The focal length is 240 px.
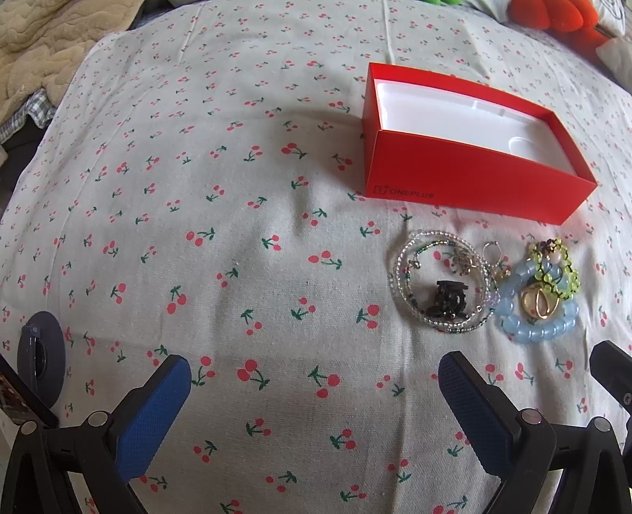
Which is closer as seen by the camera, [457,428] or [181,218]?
[457,428]

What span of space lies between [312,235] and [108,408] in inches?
6.70

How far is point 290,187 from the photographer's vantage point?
0.632ft

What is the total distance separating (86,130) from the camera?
275mm

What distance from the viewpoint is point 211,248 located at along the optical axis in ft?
0.565

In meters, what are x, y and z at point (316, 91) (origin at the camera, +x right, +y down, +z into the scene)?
(0.000, -0.166, 0.243)

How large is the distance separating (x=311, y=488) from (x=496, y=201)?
0.689 ft

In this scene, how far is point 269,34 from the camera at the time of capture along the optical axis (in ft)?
1.010

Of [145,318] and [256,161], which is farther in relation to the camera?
[256,161]

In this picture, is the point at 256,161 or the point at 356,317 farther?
the point at 256,161

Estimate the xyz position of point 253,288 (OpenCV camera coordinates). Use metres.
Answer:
(-0.035, 0.012, 0.161)

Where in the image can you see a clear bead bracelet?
(399, 276)

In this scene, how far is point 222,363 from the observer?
14.3 centimetres

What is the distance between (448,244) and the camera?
17.4cm

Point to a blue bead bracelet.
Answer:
(533, 334)

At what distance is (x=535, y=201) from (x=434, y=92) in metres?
0.115

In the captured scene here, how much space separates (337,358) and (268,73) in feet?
0.947

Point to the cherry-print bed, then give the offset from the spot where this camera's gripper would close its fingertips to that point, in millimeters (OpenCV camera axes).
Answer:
[197,237], offset (-76, -54, 46)

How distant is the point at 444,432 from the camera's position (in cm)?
11.9

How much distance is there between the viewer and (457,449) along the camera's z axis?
113 mm

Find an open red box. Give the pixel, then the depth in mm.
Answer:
(469, 185), 167 mm
